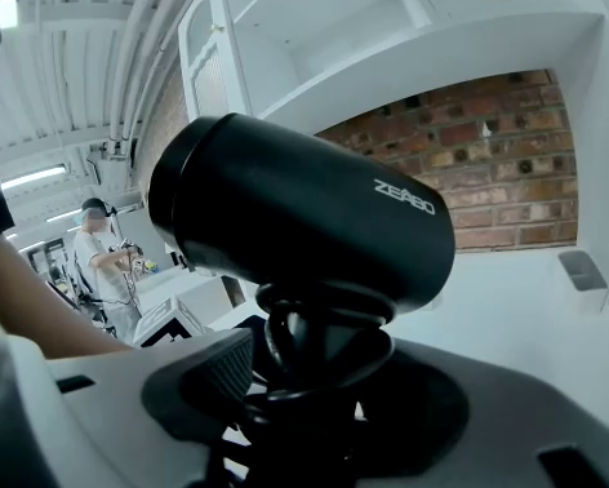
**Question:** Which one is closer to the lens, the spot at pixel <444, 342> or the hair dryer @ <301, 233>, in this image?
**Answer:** hair dryer @ <301, 233>

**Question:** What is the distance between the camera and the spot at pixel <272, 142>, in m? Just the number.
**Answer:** 0.079

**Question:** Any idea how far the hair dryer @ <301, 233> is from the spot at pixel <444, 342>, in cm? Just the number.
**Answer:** 39.5

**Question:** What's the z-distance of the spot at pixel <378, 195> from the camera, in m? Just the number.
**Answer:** 0.082

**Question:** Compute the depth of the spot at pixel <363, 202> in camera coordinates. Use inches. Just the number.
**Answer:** 3.1

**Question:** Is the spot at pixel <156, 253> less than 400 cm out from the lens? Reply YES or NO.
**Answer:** YES.

